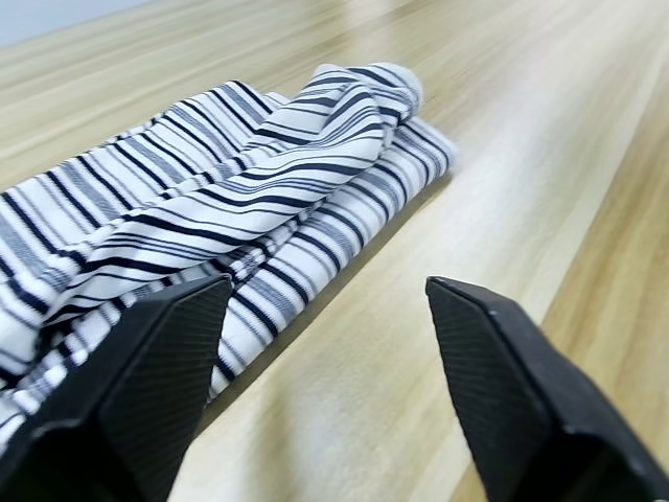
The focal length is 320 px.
estimated depth of the point at (78, 246): 12.9 cm
the point at (51, 337) camera distance: 12.9 cm
straight-line distance the point at (78, 246) to the point at (505, 27): 47.8 cm
estimated depth of the point at (505, 27): 37.3 cm
depth at the point at (206, 332): 8.3 cm
measured distance the point at (51, 337) to the point at (206, 332): 9.4 cm
